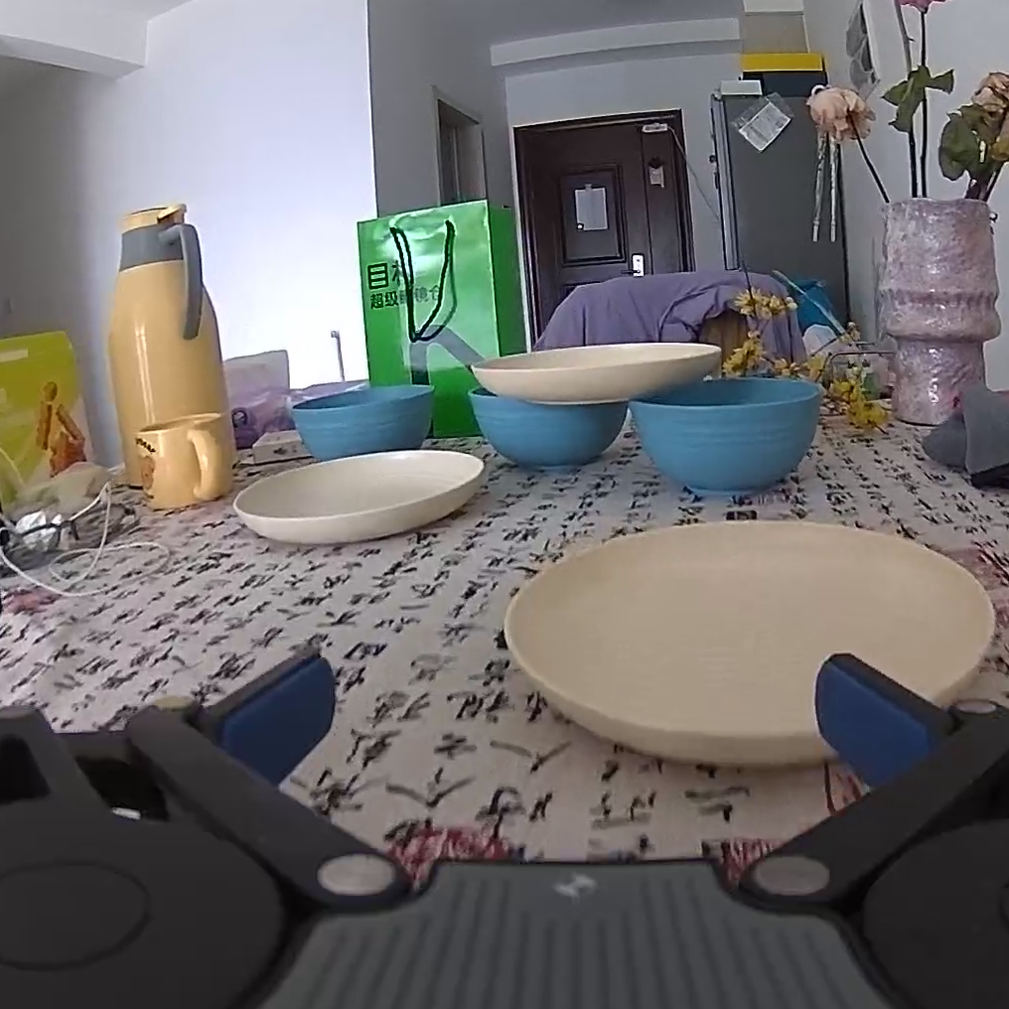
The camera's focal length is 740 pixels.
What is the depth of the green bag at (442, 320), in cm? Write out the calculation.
True size ≈ 18.9 cm
Edge pixels: (364, 327), (522, 314)
Apparent size = √((522 − 364)² + (327 − 314)²) = 159 px
Depth = focal length × true size / apparent size = 740 × 18.9 / 159 = 88.0 cm
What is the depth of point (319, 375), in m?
3.096
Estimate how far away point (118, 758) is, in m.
0.073
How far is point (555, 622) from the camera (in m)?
0.301
